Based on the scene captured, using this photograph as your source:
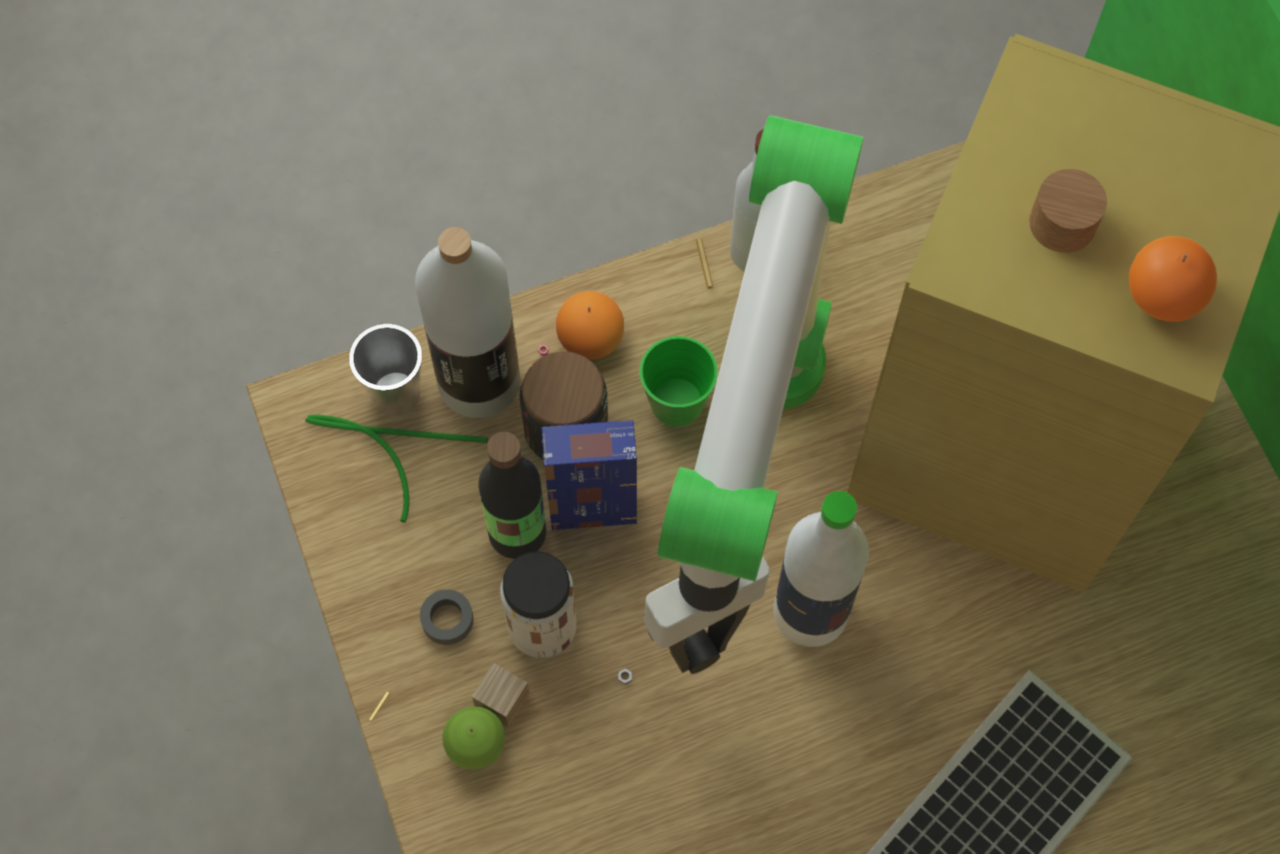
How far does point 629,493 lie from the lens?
6.388ft

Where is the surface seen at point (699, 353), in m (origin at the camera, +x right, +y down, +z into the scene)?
(0.061, -0.076, 2.035)

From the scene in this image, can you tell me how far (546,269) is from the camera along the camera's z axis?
9.884 feet

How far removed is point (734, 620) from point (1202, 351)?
469 mm

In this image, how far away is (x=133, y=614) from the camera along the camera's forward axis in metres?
2.799

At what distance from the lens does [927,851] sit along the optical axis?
1.885 m

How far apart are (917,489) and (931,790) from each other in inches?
11.52

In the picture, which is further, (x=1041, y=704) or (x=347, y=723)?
(x=347, y=723)

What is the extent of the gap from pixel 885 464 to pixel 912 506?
0.085m

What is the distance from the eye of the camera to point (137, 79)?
3.142m

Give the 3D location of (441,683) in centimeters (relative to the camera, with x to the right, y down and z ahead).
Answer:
(-19.8, 25.6, 196.5)

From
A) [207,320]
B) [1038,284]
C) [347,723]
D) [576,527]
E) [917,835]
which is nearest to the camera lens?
[1038,284]

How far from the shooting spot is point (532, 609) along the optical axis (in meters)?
1.849

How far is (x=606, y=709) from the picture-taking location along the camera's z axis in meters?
1.955

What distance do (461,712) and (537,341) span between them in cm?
42.5

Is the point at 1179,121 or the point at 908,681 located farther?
the point at 908,681

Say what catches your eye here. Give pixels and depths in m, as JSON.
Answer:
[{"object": "cup", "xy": [388, 367], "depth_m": 2.080}, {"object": "cylinder", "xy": [700, 652], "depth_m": 1.814}]

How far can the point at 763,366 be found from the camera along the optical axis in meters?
1.540
